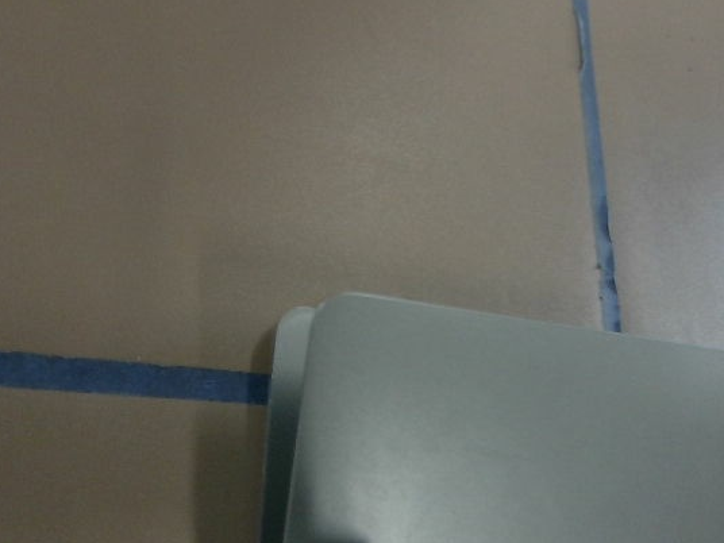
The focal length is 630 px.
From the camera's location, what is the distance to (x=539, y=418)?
23.0cm

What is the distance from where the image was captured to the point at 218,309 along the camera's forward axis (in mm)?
204

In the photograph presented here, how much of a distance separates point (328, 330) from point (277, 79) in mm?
98

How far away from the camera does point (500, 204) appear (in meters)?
0.26

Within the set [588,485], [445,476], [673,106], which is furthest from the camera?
[673,106]

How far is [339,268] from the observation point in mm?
226

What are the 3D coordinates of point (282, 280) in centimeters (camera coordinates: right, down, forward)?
(-2.7, 0.3, 21.6)

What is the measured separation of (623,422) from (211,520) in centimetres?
15.9

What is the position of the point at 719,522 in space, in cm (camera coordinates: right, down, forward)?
(14.3, 10.0, 24.8)

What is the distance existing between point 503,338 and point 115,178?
0.15m

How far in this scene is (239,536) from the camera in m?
0.19

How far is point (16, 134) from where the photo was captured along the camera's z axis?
19.5 cm

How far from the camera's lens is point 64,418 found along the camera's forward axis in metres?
0.18

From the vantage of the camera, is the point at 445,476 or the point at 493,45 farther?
the point at 493,45

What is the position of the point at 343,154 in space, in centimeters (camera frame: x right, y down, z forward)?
(-0.7, -4.4, 23.9)

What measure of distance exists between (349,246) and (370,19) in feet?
0.33

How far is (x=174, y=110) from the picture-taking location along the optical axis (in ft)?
0.71

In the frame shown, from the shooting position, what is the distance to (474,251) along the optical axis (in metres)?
0.25

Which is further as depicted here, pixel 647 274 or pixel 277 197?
pixel 647 274

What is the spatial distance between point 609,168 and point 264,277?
17.6 centimetres

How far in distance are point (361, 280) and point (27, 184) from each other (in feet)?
0.37

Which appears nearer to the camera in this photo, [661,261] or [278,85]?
[278,85]

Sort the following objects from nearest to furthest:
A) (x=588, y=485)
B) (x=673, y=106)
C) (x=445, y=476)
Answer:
1. (x=445, y=476)
2. (x=588, y=485)
3. (x=673, y=106)
